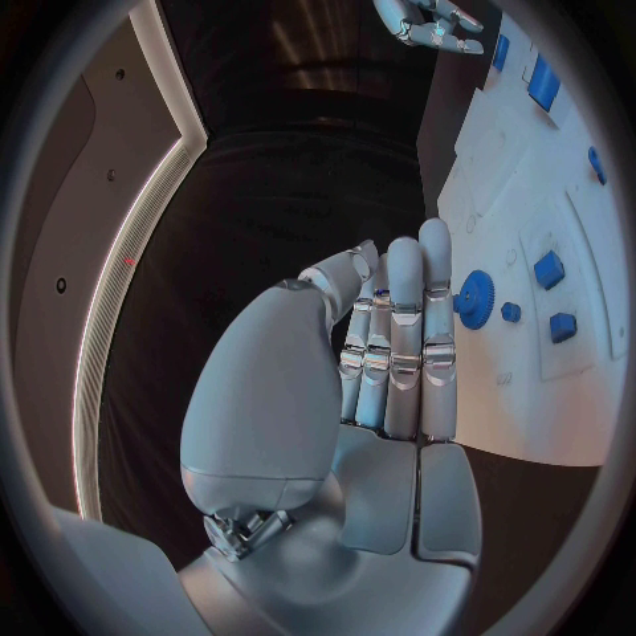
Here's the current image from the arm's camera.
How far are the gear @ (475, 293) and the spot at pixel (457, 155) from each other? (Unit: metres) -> ~0.232 m
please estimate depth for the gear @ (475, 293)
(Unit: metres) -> ~0.164 m
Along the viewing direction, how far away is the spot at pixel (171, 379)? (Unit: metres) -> ~0.597 m
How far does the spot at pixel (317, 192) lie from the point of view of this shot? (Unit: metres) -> ~0.796 m
